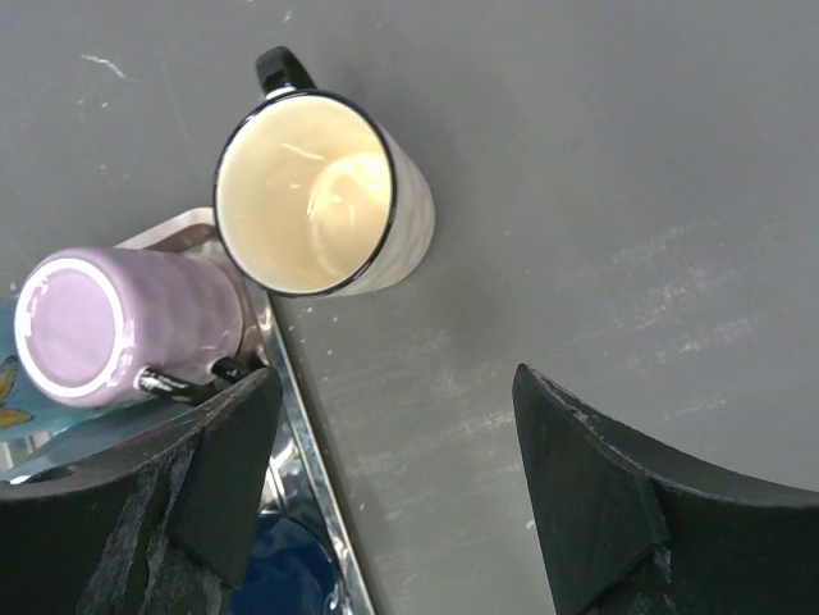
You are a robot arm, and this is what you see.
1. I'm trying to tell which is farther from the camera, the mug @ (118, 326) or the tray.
tray
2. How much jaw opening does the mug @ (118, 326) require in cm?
8.0
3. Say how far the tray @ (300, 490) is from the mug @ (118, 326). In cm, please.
14.9
